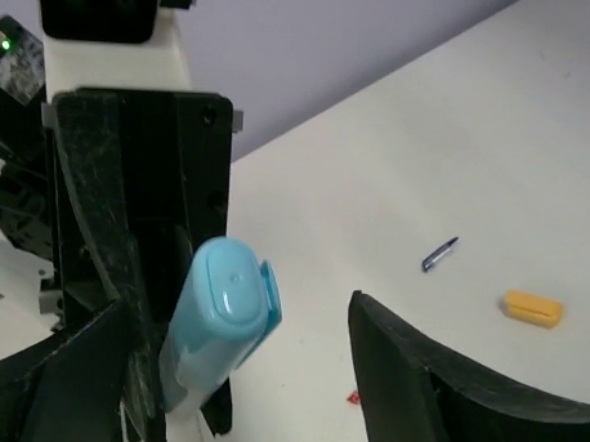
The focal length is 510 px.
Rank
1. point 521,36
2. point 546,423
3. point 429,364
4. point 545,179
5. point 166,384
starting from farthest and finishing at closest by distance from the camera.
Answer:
point 521,36, point 545,179, point 166,384, point 429,364, point 546,423

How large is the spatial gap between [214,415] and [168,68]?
13.0 cm

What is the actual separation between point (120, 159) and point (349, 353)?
0.376 metres

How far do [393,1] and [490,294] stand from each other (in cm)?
43.8

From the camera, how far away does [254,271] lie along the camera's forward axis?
0.112 meters

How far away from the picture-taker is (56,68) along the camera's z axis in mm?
184

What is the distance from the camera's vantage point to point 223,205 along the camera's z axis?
0.635 ft

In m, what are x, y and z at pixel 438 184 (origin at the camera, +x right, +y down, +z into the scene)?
(0.163, -0.041, 0.597)

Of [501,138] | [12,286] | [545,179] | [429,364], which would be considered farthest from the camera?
[501,138]

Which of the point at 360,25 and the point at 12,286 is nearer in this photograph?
the point at 12,286

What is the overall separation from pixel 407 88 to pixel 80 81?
23.90 inches

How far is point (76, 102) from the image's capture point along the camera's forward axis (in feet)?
0.575

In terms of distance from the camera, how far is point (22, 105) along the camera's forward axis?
0.238 metres

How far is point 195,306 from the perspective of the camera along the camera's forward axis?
0.111m

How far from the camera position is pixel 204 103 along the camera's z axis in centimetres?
19.4

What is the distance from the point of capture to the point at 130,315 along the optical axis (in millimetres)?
144

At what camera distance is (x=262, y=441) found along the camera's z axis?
47.2 cm

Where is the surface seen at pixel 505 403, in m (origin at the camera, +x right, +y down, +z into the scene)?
(0.029, 0.026, 0.072)

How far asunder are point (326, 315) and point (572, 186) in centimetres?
28.1

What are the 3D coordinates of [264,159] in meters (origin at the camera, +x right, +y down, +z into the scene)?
(-0.045, -0.089, 0.743)

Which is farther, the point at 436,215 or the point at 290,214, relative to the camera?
the point at 290,214

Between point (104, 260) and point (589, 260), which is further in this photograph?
point (589, 260)

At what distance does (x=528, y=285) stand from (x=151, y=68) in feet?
1.355
